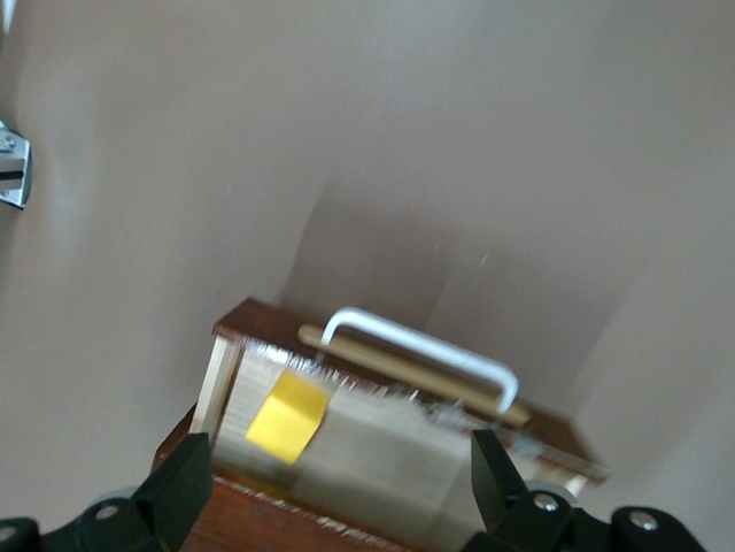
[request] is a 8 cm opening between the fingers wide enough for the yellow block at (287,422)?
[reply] yes
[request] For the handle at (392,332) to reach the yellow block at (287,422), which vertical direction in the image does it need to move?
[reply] down
